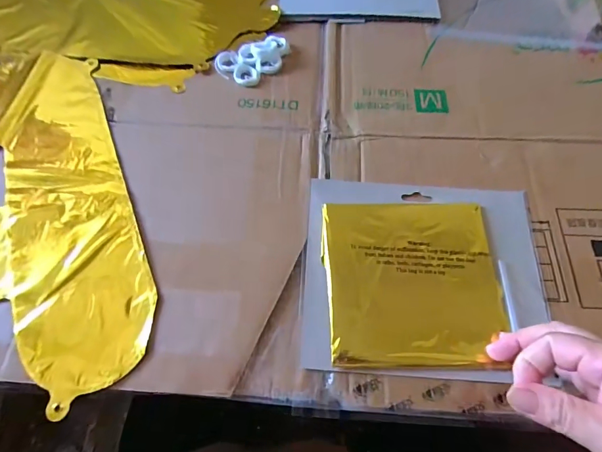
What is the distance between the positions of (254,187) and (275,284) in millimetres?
96

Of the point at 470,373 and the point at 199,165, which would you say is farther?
the point at 199,165

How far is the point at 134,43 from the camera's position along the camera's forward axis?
453 millimetres

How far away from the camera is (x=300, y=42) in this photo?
45.5 centimetres

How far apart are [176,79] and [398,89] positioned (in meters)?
0.246

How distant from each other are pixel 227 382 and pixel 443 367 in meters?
0.163

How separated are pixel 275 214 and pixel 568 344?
0.230 m

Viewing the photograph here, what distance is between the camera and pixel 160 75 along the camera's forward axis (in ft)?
1.414

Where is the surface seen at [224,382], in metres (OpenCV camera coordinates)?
(-0.057, 0.116, 0.285)

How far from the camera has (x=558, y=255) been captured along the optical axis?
32.5cm

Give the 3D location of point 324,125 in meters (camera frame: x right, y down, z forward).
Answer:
(0.024, -0.103, 0.392)

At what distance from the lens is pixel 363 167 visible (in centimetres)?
36.7

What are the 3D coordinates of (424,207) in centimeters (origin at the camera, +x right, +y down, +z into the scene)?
(11.0, -1.6, 33.9)

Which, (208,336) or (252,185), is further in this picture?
(252,185)

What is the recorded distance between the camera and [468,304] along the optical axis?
30.1cm

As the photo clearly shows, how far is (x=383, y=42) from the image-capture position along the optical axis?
0.450 m

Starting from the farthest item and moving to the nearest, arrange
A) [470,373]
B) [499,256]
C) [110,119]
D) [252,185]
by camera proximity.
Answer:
[110,119]
[252,185]
[499,256]
[470,373]

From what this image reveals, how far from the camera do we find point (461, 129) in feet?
1.258

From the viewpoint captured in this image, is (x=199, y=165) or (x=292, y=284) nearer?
(x=292, y=284)

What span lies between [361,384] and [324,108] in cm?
27.0

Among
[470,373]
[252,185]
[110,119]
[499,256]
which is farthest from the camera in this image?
[110,119]

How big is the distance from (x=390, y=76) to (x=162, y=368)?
36.7cm

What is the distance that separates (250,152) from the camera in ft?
1.235
